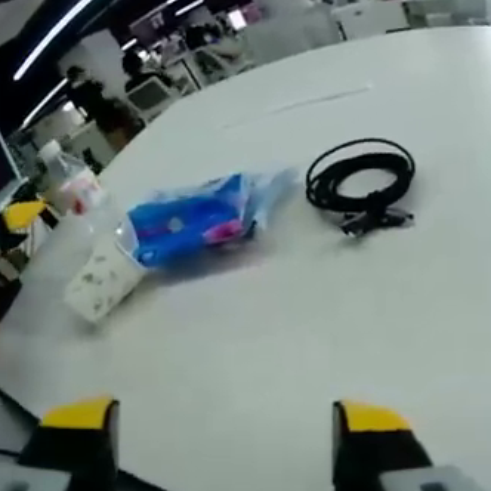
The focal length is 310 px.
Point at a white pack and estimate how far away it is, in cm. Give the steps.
Pixel: (101, 278)
Opposite edges: (85, 264), (122, 301)
Size in the image = sqrt((122 - 85)^2 + (301 - 264)^2) = 52 px
Real size ≈ 5.3 cm
Distance = focal length * real size / size in the image = 310 * 5.3 / 52 = 31.6 cm
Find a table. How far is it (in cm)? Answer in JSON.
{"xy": [476, 293], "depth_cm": 14.7}
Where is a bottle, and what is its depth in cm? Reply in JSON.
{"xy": [73, 181], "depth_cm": 38.5}
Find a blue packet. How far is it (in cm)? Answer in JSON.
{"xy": [197, 218], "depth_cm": 31.0}
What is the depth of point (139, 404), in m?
0.220
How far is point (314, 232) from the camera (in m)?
0.257
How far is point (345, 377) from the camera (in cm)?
16.3
